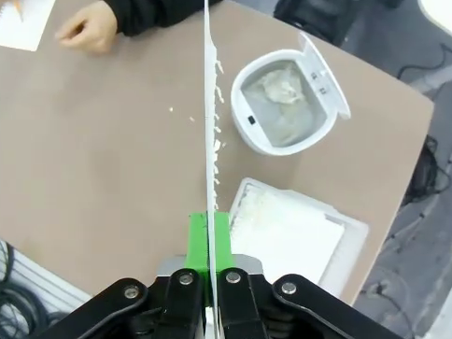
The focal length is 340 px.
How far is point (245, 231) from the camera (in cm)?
54.1
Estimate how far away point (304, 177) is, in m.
0.57
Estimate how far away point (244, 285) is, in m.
0.10
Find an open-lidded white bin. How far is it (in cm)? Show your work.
Position in the image: (289, 100)
Edges: (259, 58), (311, 144)
Size in the image = √((311 - 259)² + (144 - 58)²) = 100 px
True size ≈ 13.3 cm
Distance = focal length · true size / size in the image = 340 · 13.3 / 100 = 45.2 cm
